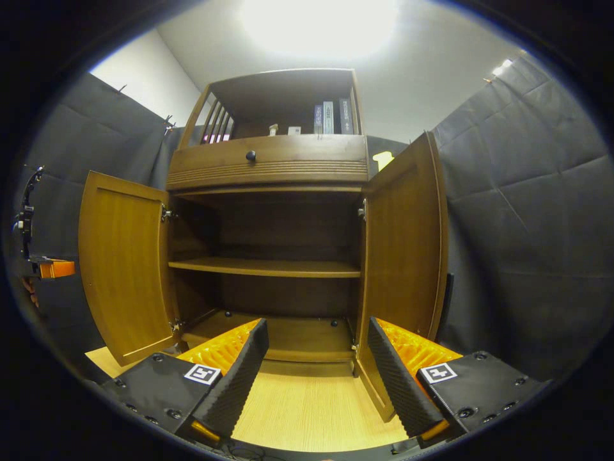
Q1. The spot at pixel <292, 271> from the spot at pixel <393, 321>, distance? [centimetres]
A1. Roughly 24.4 centimeters.

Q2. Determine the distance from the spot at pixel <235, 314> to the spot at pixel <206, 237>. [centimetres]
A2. Roughly 35.8 centimeters.

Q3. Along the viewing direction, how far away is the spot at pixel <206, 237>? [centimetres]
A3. Roughly 65.3 centimeters.

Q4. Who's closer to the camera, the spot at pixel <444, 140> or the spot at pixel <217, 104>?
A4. The spot at pixel <217, 104>.

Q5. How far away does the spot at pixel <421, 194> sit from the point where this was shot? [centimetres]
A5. Roughly 20.9 centimeters.

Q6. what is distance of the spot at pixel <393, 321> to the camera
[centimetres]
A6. Roughly 26.4 centimeters.

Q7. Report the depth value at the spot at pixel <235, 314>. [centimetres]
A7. Roughly 71.5 centimeters.

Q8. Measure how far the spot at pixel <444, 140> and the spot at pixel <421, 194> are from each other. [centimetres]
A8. Roughly 112.4 centimeters.

